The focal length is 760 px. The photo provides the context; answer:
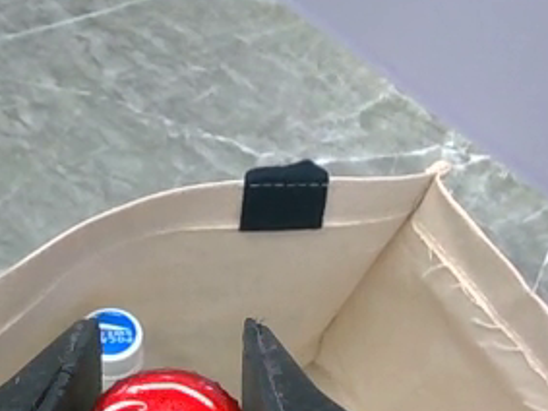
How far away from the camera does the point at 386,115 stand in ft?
2.31

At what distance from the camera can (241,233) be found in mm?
345

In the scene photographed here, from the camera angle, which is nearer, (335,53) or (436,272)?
(436,272)

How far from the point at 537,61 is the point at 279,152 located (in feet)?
0.71

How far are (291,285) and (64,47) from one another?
0.39 metres

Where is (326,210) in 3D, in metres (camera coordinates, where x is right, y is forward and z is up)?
(0.023, 0.347, -0.002)

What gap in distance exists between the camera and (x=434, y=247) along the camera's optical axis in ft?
1.20

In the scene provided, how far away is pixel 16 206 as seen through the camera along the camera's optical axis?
1.920ft

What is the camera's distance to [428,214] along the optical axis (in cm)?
36.0

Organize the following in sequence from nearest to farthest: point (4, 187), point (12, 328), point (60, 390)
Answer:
point (60, 390) → point (12, 328) → point (4, 187)

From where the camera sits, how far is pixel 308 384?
112mm

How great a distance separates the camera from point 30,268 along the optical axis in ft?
0.96

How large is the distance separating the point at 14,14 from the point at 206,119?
0.20 metres

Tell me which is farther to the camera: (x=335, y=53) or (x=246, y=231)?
(x=335, y=53)

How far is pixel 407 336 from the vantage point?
42.2 cm

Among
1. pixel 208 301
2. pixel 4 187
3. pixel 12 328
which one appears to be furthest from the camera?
pixel 4 187

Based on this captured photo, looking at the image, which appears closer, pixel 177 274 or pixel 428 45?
pixel 177 274

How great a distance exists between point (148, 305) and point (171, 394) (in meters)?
0.27

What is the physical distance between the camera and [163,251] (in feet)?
1.11

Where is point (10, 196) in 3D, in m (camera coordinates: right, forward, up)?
(-0.209, 0.588, 0.007)

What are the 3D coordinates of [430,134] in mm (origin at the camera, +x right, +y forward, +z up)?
(139, 704, 63)

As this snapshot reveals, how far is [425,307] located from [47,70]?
41.7 cm

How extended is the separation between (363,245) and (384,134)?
331mm
